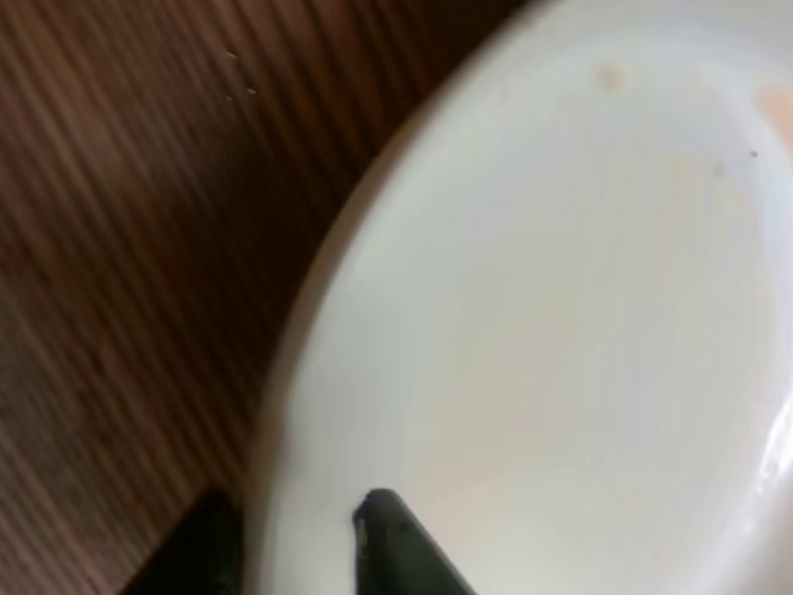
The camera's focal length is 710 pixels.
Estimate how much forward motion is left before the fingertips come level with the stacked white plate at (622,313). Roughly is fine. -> Ignoring sideways offset, the stacked white plate at (622,313) is ahead of the fingertips along the approach axis by 73 mm.
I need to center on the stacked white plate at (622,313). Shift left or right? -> Relative to the end effector, the stacked white plate at (622,313) falls on the right.
